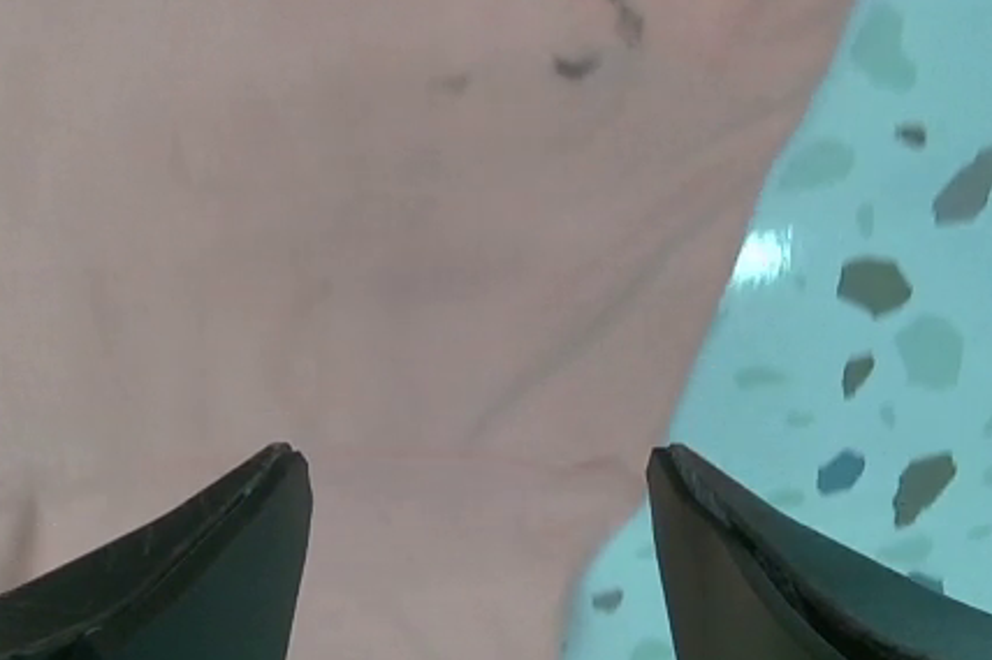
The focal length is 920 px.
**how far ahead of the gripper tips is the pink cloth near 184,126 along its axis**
0.115 meters

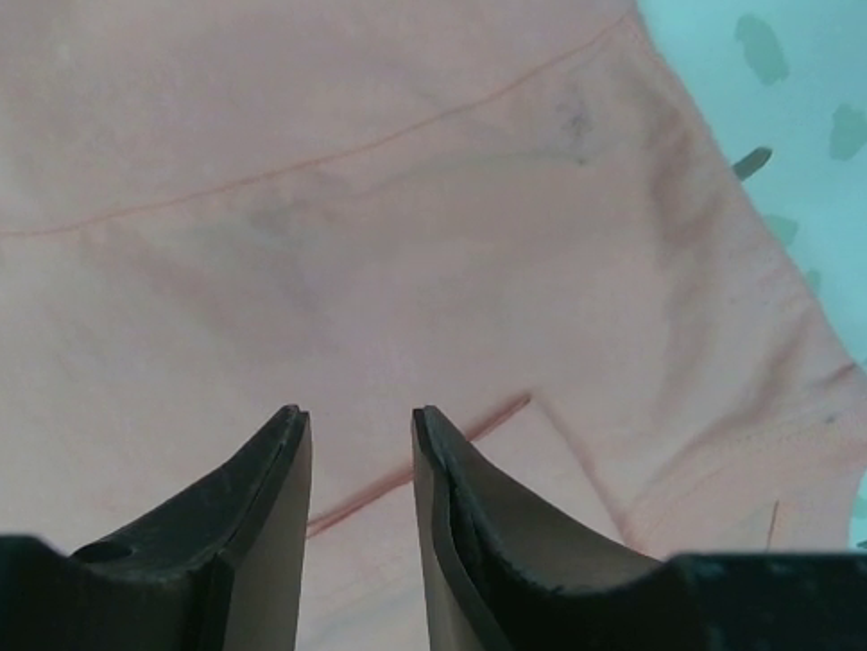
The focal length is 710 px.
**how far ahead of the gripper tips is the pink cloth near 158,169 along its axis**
0.071 meters

